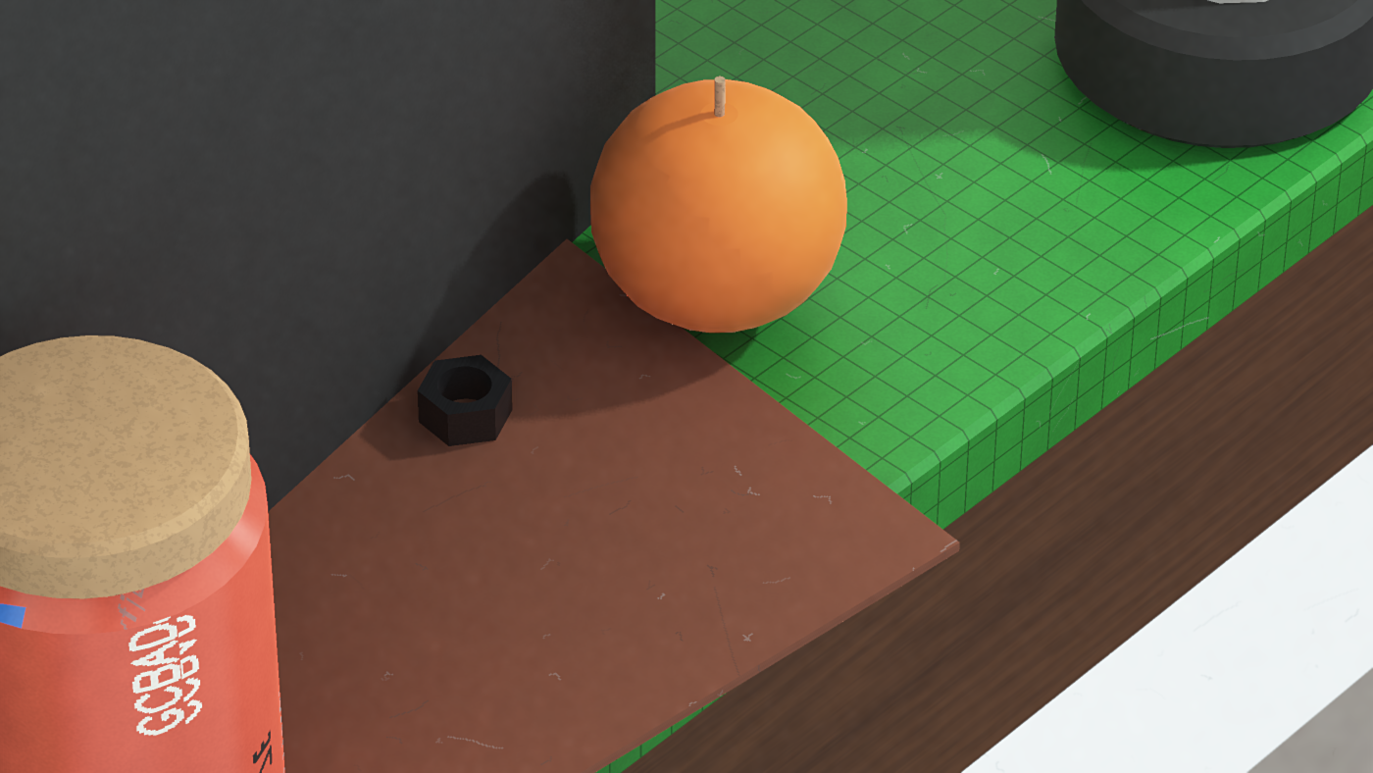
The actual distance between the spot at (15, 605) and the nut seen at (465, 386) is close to 21.6 centimeters.
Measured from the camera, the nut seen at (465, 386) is 121.2 centimeters away.
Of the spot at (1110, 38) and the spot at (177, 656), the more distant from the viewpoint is the spot at (1110, 38).
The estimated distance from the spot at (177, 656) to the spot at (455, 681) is 13.0 centimeters.
